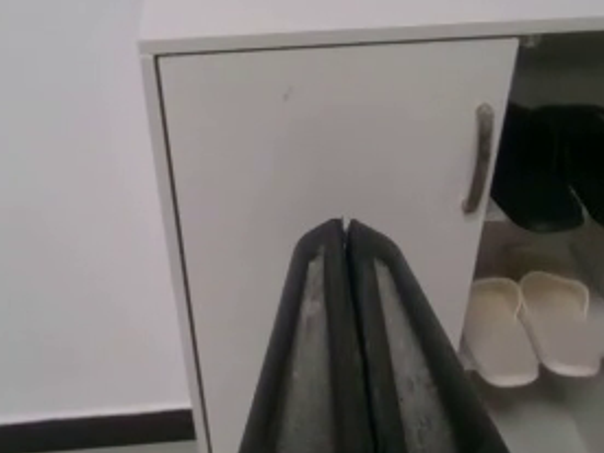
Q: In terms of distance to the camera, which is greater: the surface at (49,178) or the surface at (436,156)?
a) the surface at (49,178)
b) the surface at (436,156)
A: a
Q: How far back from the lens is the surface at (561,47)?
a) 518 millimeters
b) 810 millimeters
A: b
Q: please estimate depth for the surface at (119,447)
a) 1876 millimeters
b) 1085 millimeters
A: b
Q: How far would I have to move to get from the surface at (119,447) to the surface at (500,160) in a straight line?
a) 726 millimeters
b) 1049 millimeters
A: a
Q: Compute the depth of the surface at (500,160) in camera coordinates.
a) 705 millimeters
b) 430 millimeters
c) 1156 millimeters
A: a
